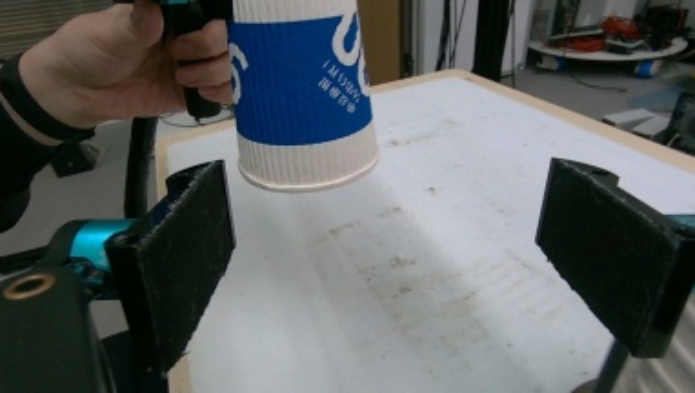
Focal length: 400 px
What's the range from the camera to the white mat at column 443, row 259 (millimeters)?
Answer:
Estimated at 330 millimeters.
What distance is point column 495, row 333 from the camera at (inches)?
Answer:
About 10.4 inches.
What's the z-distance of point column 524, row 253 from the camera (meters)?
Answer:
Point column 524, row 253 sits about 0.326 meters away.
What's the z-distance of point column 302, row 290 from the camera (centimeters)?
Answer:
Its depth is about 31.5 centimeters.
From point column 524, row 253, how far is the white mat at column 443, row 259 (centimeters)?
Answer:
About 6.8 centimeters, straight-line.
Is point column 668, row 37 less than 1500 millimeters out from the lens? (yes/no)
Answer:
No.
